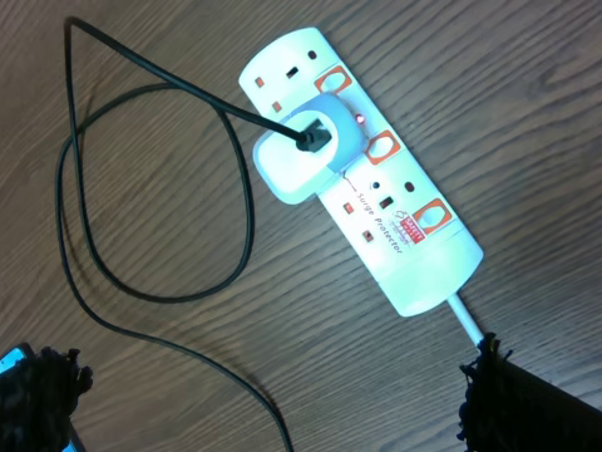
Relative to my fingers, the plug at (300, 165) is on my right.
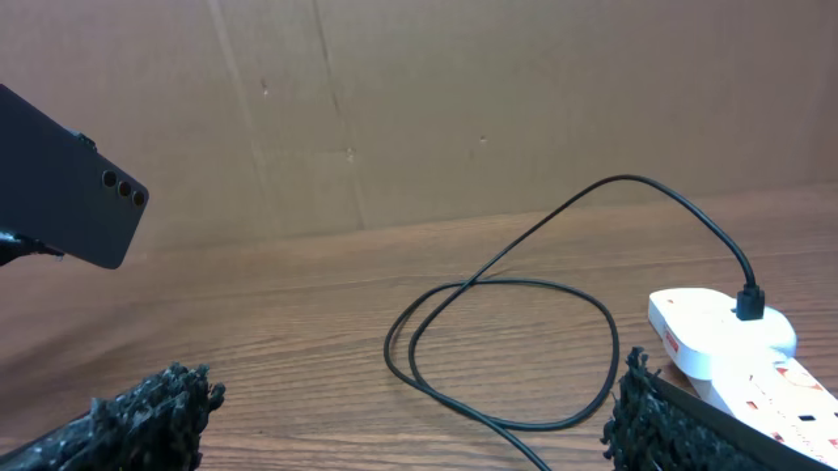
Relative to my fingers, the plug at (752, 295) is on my right.
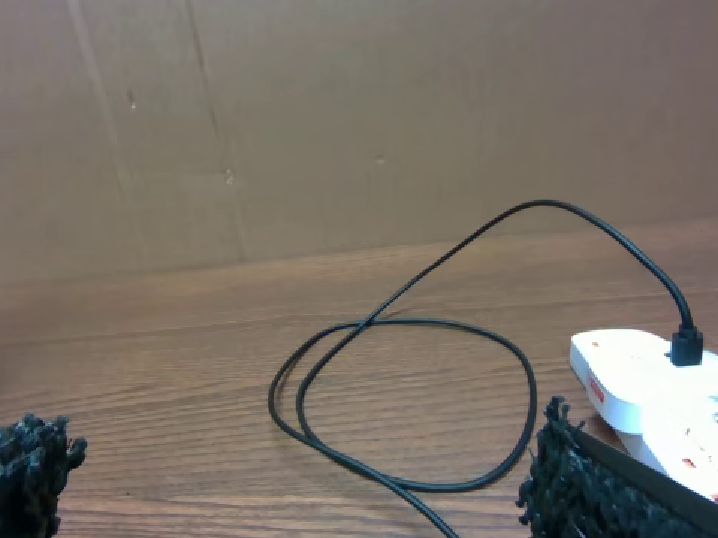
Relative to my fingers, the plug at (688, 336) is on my right.
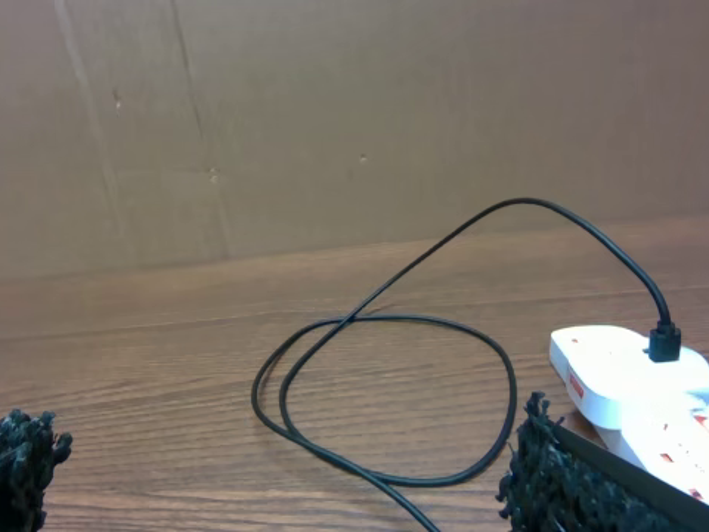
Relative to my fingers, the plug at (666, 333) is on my right.
